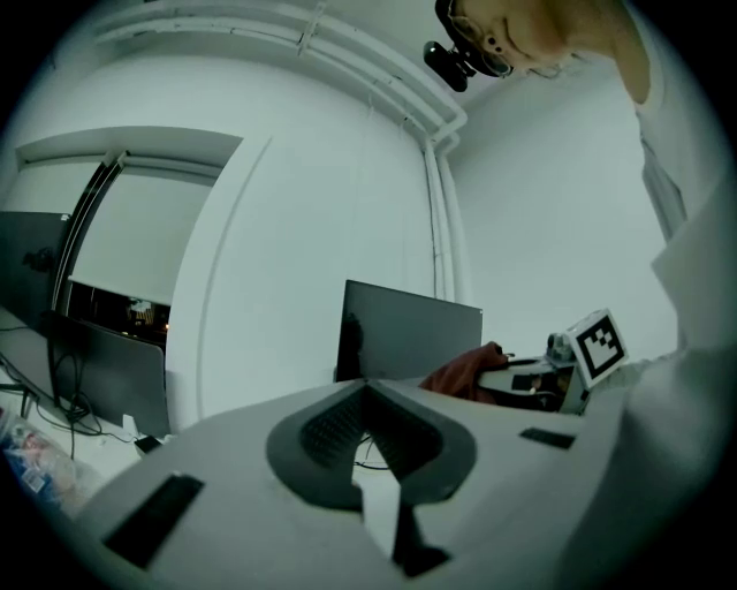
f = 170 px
The distance from the camera to the spot at x=423, y=277 is 92.0 cm.
Straight-line distance, the spot at x=278, y=194 to the spot at x=508, y=267: 130.9 cm.
The spot at x=509, y=322 lies at roughly 86.9 cm from the camera.
The camera is separated from the spot at x=514, y=352 by 80.7 cm.
In this image, the depth of the spot at x=337, y=380 is roughly 34.8 cm.
